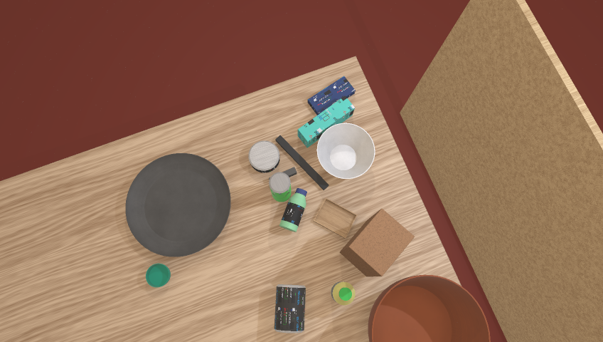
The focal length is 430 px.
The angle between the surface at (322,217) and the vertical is 89 degrees.
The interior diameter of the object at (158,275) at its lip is 2.3 in.
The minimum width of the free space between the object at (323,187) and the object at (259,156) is 0.6 in.
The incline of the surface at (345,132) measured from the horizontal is 61 degrees.
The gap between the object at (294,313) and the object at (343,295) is 2.6 in.
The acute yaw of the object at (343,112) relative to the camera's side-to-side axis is 37 degrees.
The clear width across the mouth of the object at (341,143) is 5.9 in.
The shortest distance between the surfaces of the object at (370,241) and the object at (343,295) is 1.9 in.
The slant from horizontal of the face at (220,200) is 25 degrees.
